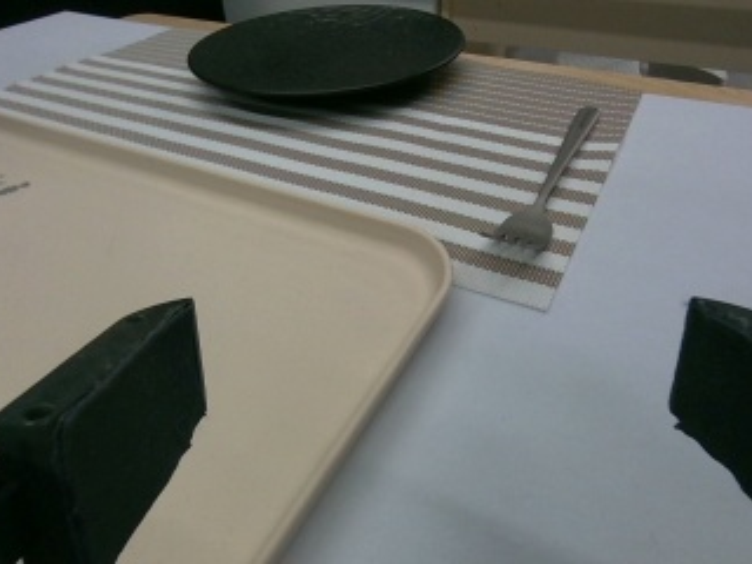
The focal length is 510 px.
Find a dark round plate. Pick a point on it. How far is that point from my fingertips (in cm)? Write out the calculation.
Where the fingertips would meet: at (431, 320), depth ≈ 11.2 cm
Dark round plate: at (332, 50), depth ≈ 41.3 cm
Ahead = object depth − fingertip depth = 41.3 − 11.2 = 30.1 cm
Right of the fingertips ≈ -5.6 cm
Down from the fingertips ≈ -19.7 cm
Distance = √(ahead² + right² + down²) = √(30.1² + (-5.6)² + (-19.7)²) = 36.4 cm
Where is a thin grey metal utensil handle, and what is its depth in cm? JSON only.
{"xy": [581, 123], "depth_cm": 31.1}
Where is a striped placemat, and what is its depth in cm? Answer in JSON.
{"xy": [435, 160], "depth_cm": 28.9}
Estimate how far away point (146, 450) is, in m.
0.074
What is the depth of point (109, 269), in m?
0.222
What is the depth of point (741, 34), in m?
1.106
